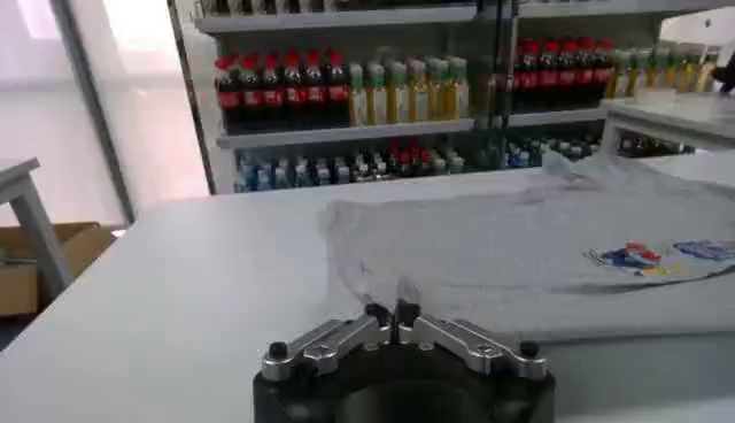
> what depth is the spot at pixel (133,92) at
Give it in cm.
around 174.2 cm
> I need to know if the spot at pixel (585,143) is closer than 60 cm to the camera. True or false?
false
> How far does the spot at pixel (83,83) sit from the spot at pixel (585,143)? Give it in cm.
around 217.2 cm
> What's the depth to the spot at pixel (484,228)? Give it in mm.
around 439 mm
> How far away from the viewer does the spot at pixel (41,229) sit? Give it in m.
around 0.926 m
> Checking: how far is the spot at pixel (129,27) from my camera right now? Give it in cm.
around 163.5 cm
